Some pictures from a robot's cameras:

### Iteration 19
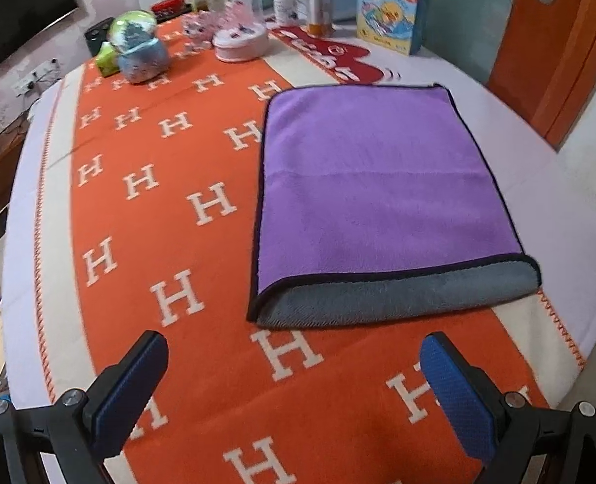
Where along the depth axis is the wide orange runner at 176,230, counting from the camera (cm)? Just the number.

31.0

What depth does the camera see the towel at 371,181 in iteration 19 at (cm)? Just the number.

32.1

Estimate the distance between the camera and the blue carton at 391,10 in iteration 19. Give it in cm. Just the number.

42.3


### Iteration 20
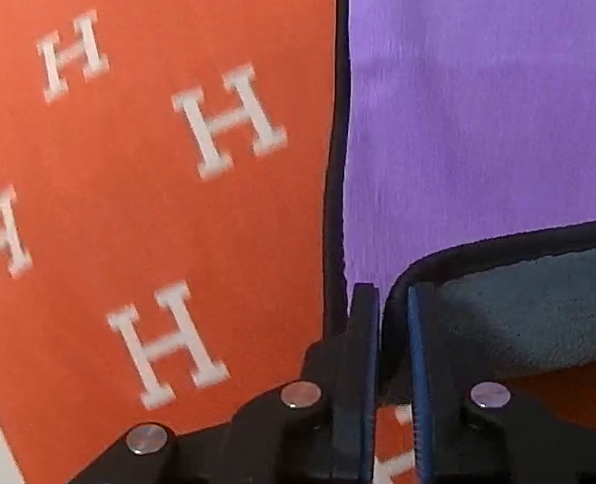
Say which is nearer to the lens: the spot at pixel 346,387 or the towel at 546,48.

spot at pixel 346,387


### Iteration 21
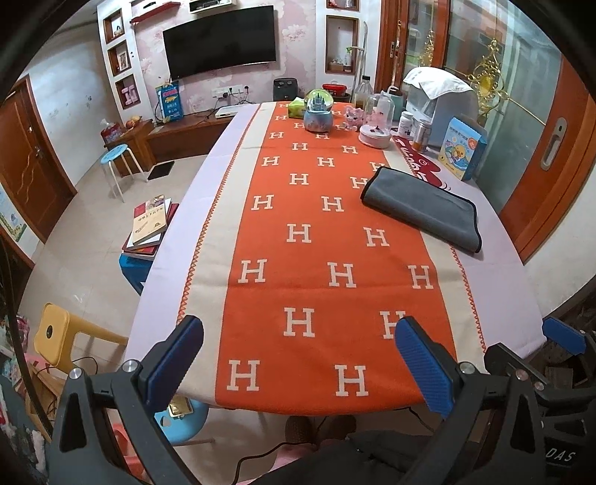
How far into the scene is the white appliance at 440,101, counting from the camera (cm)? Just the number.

53.3

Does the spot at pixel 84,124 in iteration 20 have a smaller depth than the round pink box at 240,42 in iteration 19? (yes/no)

yes

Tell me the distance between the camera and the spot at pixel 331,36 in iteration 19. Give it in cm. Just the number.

53.0

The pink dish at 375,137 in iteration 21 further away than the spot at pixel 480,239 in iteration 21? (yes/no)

yes

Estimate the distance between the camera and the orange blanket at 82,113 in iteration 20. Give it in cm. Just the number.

25.1

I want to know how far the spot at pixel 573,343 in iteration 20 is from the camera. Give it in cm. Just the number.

13.1

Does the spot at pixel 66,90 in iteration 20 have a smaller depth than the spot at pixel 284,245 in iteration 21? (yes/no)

yes

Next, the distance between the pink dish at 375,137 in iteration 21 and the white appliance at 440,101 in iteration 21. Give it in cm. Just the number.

29.4

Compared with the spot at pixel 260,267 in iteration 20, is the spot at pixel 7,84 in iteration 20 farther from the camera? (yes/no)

yes

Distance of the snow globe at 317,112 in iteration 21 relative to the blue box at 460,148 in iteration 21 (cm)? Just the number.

48.1

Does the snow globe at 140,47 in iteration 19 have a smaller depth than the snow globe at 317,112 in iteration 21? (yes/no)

yes

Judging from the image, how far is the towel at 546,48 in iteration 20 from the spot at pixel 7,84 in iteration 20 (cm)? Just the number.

31.9

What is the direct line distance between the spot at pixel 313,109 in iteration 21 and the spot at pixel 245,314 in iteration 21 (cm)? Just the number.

67.1

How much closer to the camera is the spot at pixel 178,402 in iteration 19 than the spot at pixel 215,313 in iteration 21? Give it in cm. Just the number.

12.0

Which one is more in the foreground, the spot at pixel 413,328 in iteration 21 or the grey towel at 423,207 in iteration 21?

spot at pixel 413,328 in iteration 21

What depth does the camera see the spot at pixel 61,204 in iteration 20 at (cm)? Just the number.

24.2

